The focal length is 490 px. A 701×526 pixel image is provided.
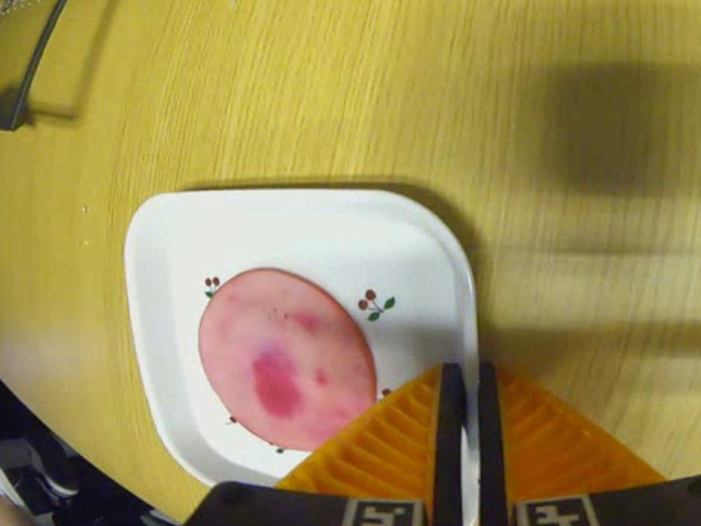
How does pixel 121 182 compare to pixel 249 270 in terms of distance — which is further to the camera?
pixel 121 182

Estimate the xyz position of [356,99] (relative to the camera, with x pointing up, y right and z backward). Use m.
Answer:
(0.065, 0.000, -0.163)

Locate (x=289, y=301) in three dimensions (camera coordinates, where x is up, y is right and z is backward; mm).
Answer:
(-17, -23, -180)

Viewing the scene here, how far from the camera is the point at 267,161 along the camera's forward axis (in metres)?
0.19

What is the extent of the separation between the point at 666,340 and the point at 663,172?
6.0cm

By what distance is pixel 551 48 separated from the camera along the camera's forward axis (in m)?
0.13

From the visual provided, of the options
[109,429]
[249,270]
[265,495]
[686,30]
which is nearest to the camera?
[265,495]

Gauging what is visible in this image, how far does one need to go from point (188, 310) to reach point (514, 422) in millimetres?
149

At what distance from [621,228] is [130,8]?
0.952ft

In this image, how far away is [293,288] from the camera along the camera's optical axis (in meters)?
0.18

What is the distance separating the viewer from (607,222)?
0.13 metres

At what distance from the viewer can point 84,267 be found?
28.2cm

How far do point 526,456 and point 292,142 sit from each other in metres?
0.14

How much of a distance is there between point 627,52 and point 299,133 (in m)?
0.12

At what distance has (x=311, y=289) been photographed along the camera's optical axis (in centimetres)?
17.5

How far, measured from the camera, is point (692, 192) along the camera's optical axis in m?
0.11

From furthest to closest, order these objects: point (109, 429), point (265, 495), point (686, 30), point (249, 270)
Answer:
point (109, 429)
point (249, 270)
point (686, 30)
point (265, 495)

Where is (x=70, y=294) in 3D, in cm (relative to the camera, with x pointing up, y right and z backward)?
(-3.5, -19.7, -30.0)

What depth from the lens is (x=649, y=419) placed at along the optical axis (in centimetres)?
13.1

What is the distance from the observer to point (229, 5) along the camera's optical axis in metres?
0.19

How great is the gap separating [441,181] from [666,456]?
0.442 feet

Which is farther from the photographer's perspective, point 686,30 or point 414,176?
point 414,176

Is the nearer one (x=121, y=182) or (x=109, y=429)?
(x=121, y=182)
